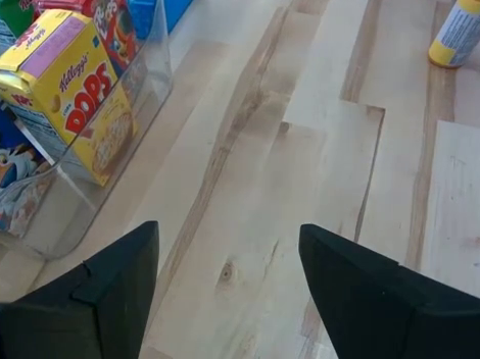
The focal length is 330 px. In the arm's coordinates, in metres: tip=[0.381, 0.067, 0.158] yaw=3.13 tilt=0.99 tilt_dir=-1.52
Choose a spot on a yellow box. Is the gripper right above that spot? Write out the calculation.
Yellow box: pixel (52, 78)
Spot straight below the gripper: (235, 333)
Gap right in the picture ≈ -0.106 m
Gap up in the picture ≈ 0.126 m
Picture right, in the arm's axes = (cos(yaw), sin(yaw)) = (cos(3.13), sin(3.13)) = (-1.000, 0.012)
Picture up, in the arm's axes = (-sin(yaw), cos(yaw)) = (-0.012, -1.000)
Move = gap right · picture right + gap up · picture up = -0.106 · (-1.000, 0.012) + 0.126 · (-0.012, -1.000) = (0.104, -0.127) m
New position = tip + move = (0.381, 0.067) + (0.104, -0.127) = (0.485, -0.060) m
Distance to move = √(0.104² + (-0.127)²) = 0.164 m
Lined up (within 0.02 m)? 0.164 ≥ 0.02, so no
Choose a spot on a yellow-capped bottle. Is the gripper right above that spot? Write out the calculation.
Yellow-capped bottle: pixel (477, 7)
Spot straight below the gripper: (235, 333)
Gap right in the picture ≈ 0.221 m
Gap up in the picture ≈ 0.236 m
Picture right, in the arm's axes = (cos(yaw), sin(yaw)) = (cos(3.13), sin(3.13)) = (-1.000, 0.012)
Picture up, in the arm's axes = (-sin(yaw), cos(yaw)) = (-0.012, -1.000)
Move = gap right · picture right + gap up · picture up = 0.221 · (-1.000, 0.012) + 0.236 · (-0.012, -1.000) = (-0.224, -0.233) m
New position = tip + move = (0.381, 0.067) + (-0.224, -0.233) = (0.157, -0.166) m
Distance to move = √((-0.224)² + (-0.233)²) = 0.323 m
Lined up (within 0.02 m)? 0.323 ≥ 0.02, so no
